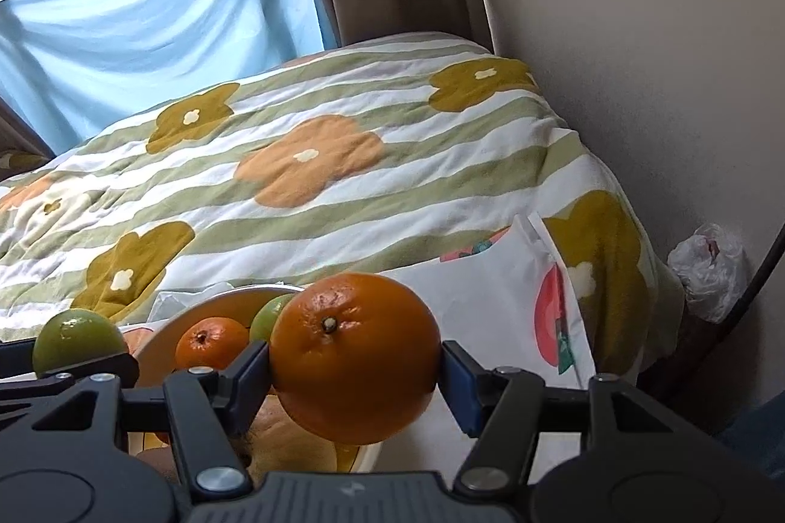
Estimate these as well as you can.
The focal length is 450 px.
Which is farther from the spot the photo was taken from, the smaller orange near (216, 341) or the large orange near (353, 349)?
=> The smaller orange.
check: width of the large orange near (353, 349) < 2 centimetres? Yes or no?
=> No.
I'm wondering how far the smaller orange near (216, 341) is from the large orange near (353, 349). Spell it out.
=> Nineteen centimetres.
